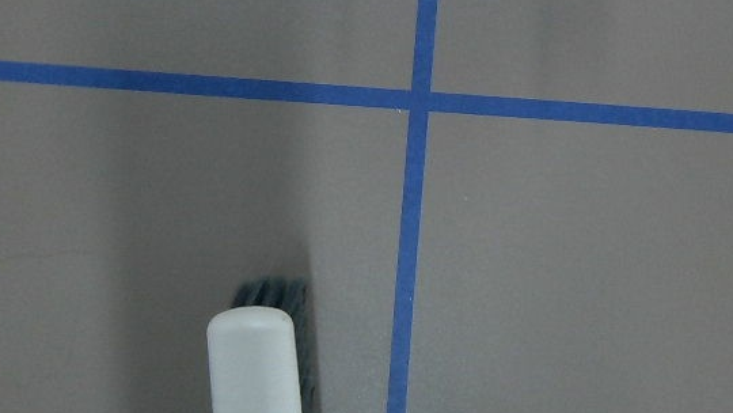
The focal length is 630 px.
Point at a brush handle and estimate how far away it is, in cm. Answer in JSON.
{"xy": [251, 338], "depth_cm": 27.2}
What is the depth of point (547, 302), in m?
0.334
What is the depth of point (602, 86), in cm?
32.8
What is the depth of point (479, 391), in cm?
33.6
